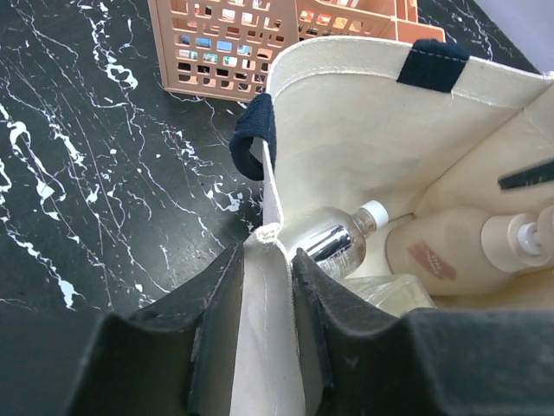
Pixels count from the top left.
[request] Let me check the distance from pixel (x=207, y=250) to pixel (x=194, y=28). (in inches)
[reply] 8.7 inches
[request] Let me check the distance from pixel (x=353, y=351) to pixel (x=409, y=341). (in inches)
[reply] 0.7 inches
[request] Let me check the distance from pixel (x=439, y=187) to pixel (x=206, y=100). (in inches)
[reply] 11.3 inches
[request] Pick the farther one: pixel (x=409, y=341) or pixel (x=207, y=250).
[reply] pixel (x=207, y=250)
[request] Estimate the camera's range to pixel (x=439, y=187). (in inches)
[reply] 14.4 inches
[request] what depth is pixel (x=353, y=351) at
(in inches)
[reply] 1.8 inches
